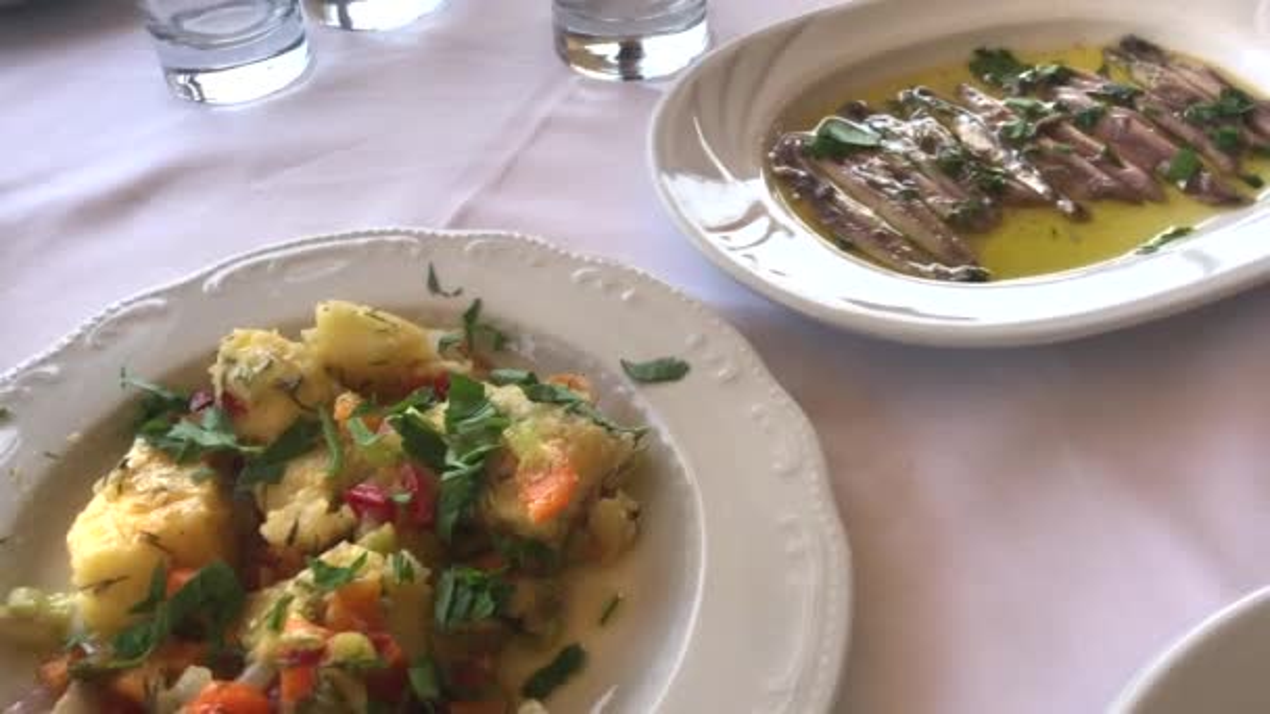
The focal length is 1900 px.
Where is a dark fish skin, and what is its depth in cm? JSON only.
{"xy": [859, 220], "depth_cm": 58.7}
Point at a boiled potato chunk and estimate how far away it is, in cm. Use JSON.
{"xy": [143, 533], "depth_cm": 45.3}
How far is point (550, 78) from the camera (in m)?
0.71
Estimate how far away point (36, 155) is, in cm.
68.0
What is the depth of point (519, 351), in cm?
53.5
